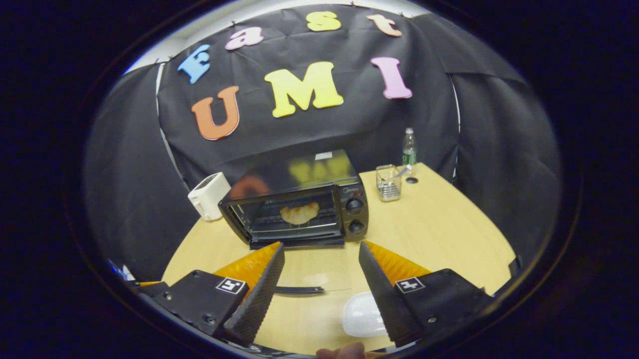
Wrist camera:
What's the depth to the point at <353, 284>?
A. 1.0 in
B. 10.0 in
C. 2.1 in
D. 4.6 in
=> B. 10.0 in
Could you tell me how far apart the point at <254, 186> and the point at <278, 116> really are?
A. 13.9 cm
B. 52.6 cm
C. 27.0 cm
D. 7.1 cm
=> B. 52.6 cm
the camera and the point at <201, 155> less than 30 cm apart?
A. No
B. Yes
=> A. No
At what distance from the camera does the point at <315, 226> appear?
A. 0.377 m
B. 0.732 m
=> A. 0.377 m
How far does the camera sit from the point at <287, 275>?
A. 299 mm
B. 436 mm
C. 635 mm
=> A. 299 mm
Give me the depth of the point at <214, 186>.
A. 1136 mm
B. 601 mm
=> B. 601 mm
